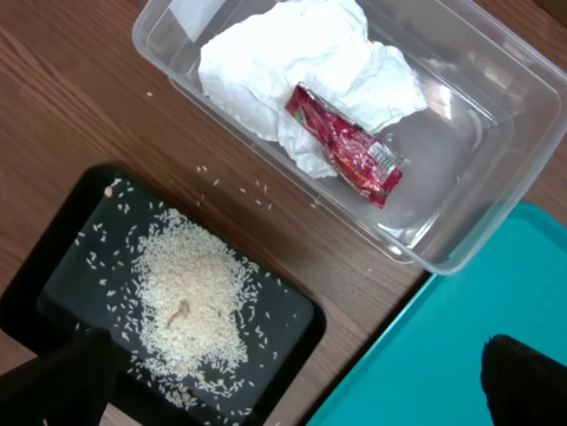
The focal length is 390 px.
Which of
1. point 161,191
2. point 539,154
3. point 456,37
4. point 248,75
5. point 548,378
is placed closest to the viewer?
point 548,378

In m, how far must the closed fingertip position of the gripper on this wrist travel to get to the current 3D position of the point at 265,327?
0.31

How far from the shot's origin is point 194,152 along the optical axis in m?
0.40

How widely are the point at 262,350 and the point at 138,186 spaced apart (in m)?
0.21

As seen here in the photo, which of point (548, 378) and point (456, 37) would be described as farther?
point (456, 37)

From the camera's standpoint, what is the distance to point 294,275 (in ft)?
1.30

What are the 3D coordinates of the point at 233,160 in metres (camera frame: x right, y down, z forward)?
(-0.051, -0.054, 0.401)

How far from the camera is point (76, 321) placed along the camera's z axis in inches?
15.89

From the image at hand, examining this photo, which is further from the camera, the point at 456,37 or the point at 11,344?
the point at 11,344

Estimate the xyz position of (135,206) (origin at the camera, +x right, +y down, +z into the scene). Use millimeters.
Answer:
(-152, -7, 401)

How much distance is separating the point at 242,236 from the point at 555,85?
0.30 m

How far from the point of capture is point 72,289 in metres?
0.40

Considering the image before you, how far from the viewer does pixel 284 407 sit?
396 millimetres

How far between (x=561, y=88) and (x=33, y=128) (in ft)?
1.62

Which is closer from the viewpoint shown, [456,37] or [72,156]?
[456,37]

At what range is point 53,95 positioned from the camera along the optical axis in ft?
1.35

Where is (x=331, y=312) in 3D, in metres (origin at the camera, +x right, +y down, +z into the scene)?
(0.050, 0.103, 0.395)

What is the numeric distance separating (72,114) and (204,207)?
0.17 metres

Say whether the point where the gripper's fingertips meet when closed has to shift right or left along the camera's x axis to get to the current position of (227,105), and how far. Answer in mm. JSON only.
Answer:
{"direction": "left", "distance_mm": 59}

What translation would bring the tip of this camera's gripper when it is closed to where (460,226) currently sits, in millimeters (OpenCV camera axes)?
(160, -22, 252)

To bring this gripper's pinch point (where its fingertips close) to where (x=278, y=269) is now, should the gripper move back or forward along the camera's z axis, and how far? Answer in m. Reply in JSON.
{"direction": "forward", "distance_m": 0.304}

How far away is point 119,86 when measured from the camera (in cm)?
40.8

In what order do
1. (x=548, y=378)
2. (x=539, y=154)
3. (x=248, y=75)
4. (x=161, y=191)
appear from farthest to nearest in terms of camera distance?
(x=161, y=191) → (x=248, y=75) → (x=539, y=154) → (x=548, y=378)

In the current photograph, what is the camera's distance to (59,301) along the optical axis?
1.327 feet

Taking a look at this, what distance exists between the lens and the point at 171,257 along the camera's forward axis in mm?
399

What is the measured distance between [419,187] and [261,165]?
16.5cm
